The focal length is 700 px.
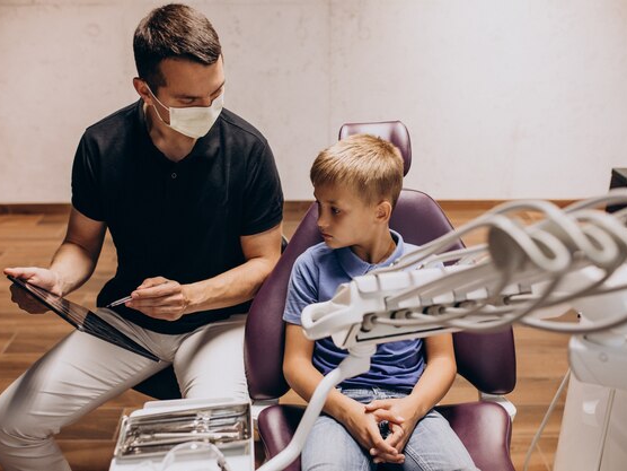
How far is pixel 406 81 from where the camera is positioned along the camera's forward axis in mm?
3886

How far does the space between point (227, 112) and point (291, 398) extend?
43.7 inches

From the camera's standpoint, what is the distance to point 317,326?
0.80m

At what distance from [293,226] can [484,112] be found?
1.26m

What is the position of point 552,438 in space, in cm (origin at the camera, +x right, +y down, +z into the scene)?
(75, 63, 219)

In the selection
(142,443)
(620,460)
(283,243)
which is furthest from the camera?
(283,243)

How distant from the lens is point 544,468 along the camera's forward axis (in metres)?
2.05

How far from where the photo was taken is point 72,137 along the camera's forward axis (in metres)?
3.97

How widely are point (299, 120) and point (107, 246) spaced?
1260 millimetres

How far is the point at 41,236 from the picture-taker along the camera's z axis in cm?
375

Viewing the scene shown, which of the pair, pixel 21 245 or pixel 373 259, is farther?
pixel 21 245

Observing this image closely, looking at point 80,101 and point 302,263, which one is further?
point 80,101

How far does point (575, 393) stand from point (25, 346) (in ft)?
6.64

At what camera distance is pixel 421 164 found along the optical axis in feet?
13.3

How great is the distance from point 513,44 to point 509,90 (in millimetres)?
250

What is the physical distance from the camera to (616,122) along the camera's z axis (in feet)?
13.1

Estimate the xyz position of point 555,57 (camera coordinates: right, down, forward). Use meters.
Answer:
(1.33, -0.98, 3.86)

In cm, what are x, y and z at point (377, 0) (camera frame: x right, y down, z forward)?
(34, -125, 373)

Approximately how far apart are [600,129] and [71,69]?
2.99 meters

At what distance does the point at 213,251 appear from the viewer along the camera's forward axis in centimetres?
170

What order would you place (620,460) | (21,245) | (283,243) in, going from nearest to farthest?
(620,460), (283,243), (21,245)

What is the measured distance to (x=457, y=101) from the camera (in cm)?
393

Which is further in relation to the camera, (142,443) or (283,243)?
(283,243)
